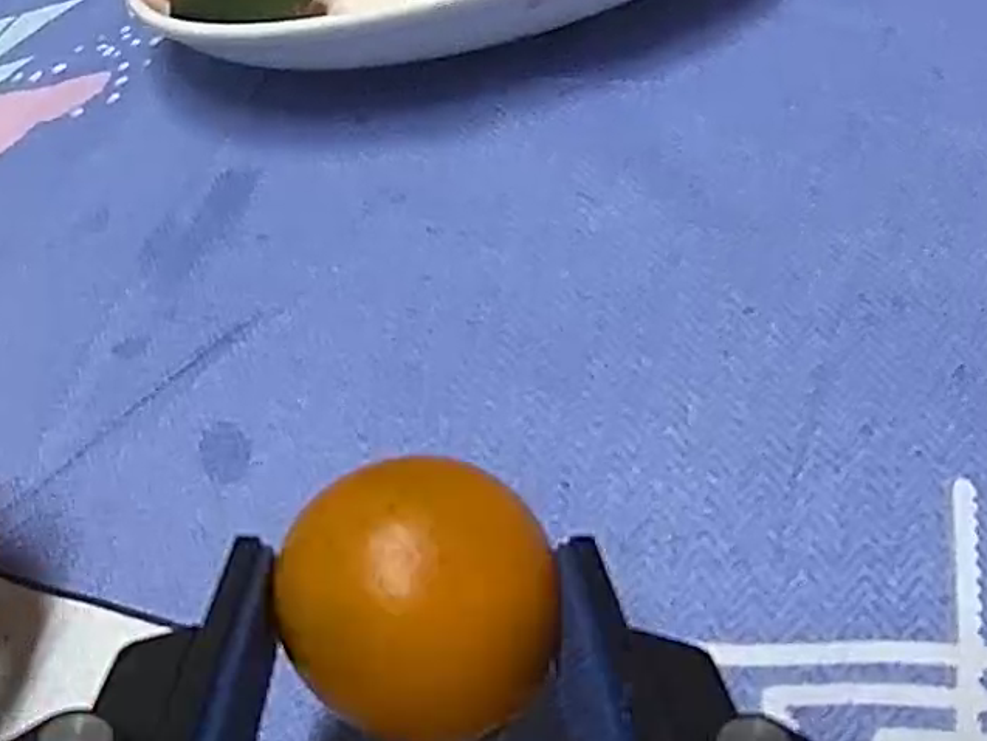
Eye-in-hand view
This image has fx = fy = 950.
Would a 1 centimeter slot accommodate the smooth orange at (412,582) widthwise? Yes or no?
No.
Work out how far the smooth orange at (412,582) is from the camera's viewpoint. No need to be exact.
Roughly 10 centimeters from the viewpoint.
